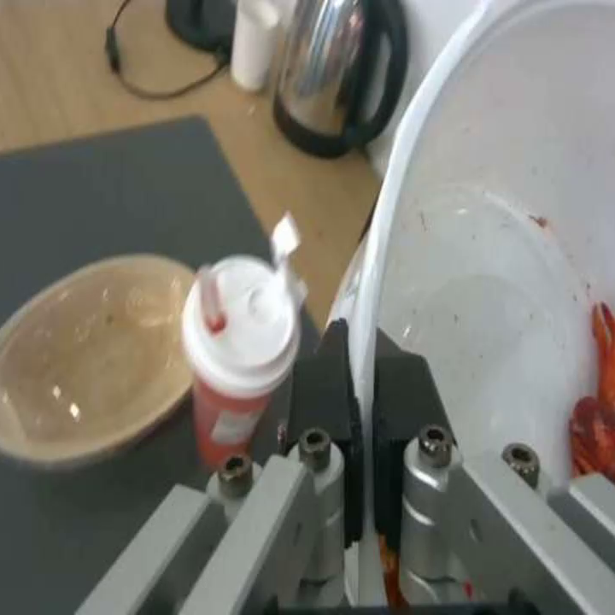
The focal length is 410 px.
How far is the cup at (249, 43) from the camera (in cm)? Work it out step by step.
Real size ~ 7.1 cm
Opposite edges: (233, 42), (275, 47)
Apparent size = sqrt((275 - 233)**2 + (47 - 42)**2) = 42 px
Depth = focal length * real size / apparent size = 410 * 7.1 / 42 = 69.3 cm
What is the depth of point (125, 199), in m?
0.56
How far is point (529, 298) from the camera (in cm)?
19.7
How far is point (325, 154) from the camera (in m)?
0.72
